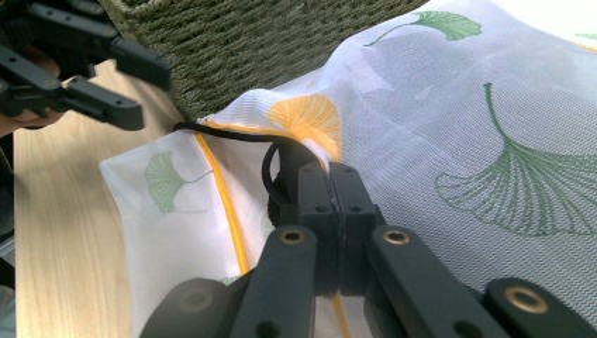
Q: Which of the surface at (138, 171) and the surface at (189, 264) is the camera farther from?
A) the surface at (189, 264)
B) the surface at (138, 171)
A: B
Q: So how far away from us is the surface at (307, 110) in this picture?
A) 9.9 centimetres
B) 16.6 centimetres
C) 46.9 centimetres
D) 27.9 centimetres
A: B
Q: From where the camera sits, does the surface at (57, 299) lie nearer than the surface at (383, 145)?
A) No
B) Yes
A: A
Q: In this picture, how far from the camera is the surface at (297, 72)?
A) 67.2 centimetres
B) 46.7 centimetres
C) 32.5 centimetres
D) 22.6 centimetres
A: C
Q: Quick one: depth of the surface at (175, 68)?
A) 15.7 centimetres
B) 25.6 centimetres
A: B
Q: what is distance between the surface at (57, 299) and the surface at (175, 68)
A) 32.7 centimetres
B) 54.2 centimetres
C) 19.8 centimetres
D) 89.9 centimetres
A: C
